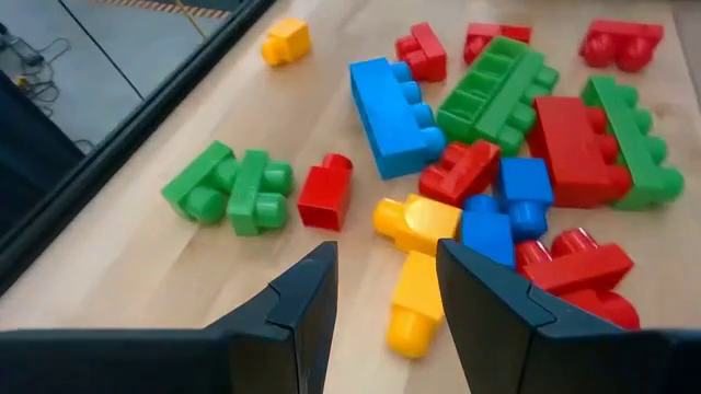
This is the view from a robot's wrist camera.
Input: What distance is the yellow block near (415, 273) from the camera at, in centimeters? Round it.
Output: 22 centimeters
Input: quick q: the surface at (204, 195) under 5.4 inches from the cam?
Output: no
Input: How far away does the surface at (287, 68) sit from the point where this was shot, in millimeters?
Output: 410 millimeters
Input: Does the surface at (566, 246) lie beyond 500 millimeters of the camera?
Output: no
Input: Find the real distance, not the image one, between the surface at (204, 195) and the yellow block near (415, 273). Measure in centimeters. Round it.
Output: 17 centimeters
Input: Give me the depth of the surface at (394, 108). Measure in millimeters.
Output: 308 millimeters
